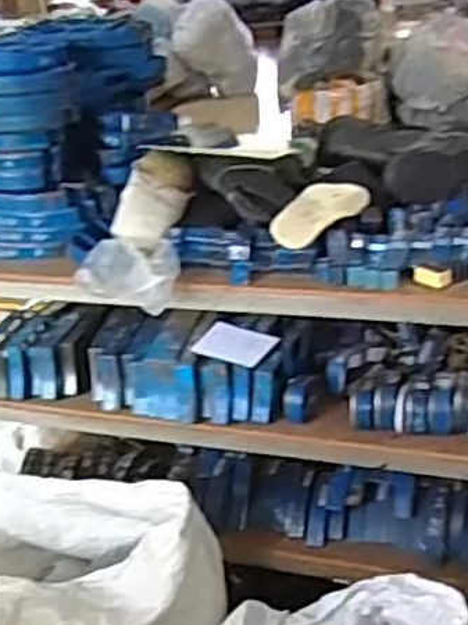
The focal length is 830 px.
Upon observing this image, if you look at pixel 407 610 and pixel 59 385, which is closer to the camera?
pixel 407 610

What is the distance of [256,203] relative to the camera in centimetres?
140.4

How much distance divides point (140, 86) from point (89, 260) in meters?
0.432

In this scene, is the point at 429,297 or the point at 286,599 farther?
the point at 286,599

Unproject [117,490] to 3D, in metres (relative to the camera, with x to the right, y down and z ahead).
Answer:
(-0.235, 0.359, 1.645)

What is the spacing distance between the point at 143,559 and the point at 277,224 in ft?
2.077

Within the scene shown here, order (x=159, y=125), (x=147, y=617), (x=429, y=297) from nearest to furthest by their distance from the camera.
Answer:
(x=429, y=297)
(x=147, y=617)
(x=159, y=125)

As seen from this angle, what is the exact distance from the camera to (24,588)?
1.518 m

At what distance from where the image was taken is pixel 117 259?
4.689 feet

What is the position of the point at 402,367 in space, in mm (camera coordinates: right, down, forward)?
(324, 106, 1598)

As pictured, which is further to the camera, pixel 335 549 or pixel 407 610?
pixel 335 549

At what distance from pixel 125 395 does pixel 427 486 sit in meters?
0.608

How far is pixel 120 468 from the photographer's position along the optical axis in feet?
5.945

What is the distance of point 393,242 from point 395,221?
0.068m

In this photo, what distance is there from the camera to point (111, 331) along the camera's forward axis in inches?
64.90

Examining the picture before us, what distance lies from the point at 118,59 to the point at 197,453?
84.6 centimetres

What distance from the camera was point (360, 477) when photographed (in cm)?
164.8

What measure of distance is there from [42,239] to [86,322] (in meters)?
0.210

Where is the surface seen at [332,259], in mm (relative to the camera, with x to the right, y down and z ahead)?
(158, -84, 1348)

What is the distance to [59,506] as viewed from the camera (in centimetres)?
170.7

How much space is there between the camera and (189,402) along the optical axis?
5.012 ft

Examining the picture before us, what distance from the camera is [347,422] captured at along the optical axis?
146.6 centimetres

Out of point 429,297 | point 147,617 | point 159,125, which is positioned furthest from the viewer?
point 159,125
